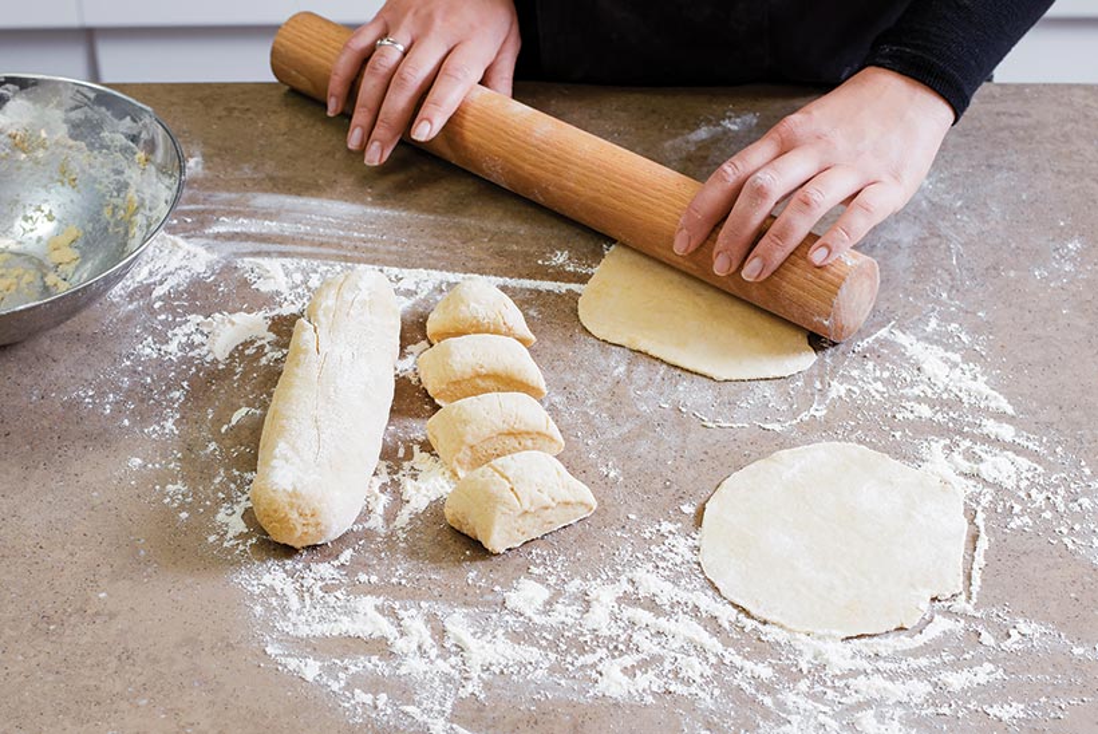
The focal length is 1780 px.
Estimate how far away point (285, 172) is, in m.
1.081
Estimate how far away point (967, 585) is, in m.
0.837
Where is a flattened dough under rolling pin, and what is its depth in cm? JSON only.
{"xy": [687, 320], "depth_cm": 97.3}
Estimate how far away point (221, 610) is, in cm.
81.5
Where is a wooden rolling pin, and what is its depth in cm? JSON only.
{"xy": [597, 189], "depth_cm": 100.5}
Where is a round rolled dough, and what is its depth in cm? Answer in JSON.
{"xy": [833, 540], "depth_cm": 85.2}
